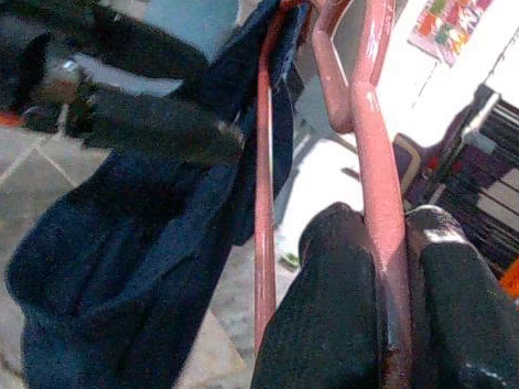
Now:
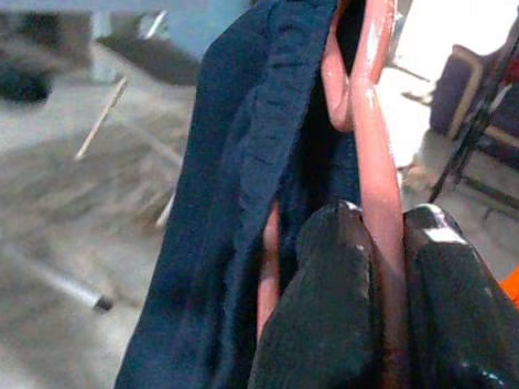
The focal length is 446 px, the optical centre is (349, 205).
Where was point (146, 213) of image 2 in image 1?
hidden
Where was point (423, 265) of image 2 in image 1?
on the gripper
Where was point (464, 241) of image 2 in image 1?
on the gripper
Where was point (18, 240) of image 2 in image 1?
out of view
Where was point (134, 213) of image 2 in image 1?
hidden
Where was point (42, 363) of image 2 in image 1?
out of view
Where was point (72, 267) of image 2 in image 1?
out of view
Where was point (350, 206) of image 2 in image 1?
on the gripper
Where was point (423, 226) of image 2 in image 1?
on the gripper
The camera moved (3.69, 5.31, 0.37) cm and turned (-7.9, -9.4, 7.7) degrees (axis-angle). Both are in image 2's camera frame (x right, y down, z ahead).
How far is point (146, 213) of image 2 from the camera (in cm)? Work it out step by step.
Same point in image 1: hidden, so can't triangulate
Estimated depth ≈ 121.7 cm
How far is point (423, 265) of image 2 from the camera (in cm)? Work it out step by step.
Same point in image 1: it moves with the camera, so can't triangulate
Estimated depth ≈ 7.0 cm
